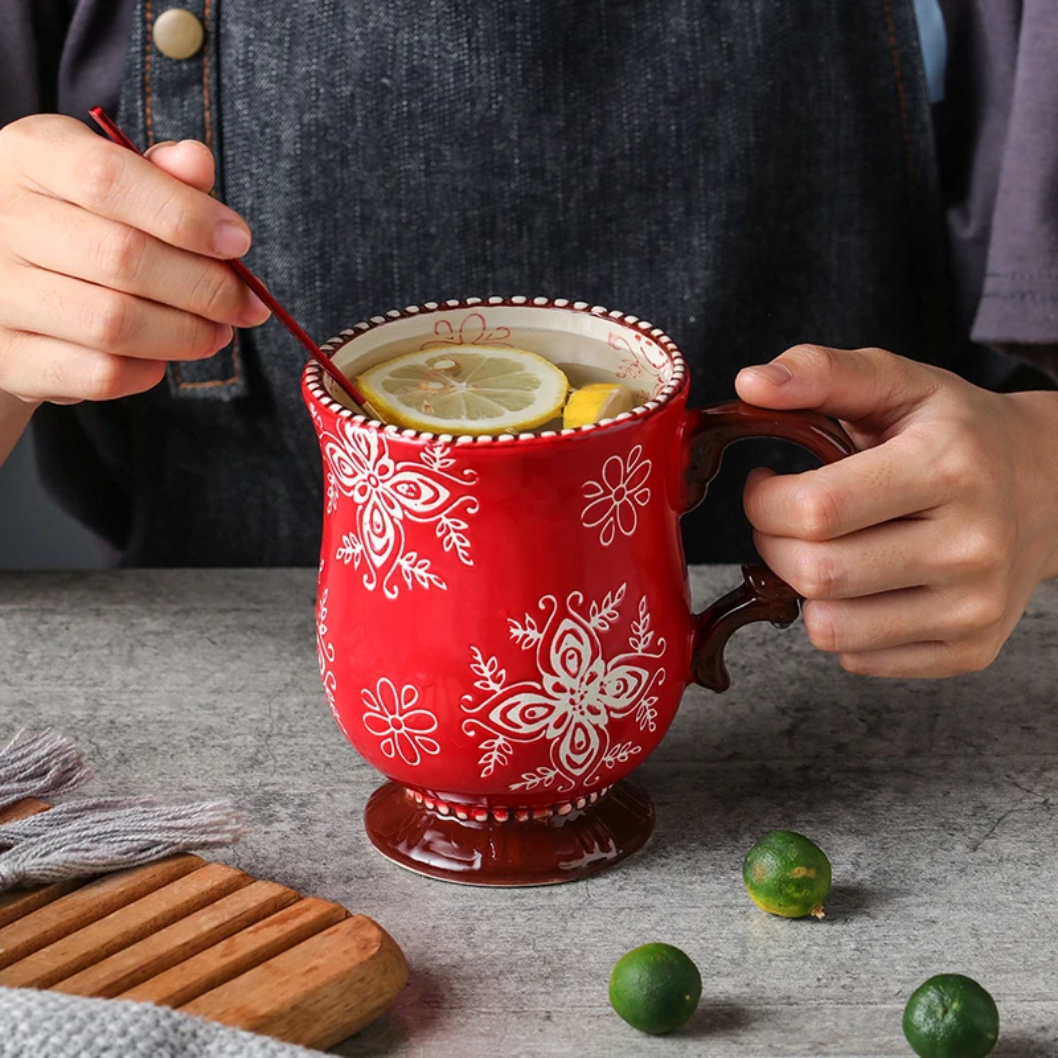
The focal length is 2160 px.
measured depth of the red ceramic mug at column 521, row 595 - 51.0 cm
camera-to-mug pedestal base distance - 54.5 cm
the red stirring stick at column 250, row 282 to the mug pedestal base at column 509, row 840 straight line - 15.4 cm
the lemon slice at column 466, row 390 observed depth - 53.1 cm
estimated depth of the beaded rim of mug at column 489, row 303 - 55.9 cm
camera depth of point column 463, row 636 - 51.3 cm
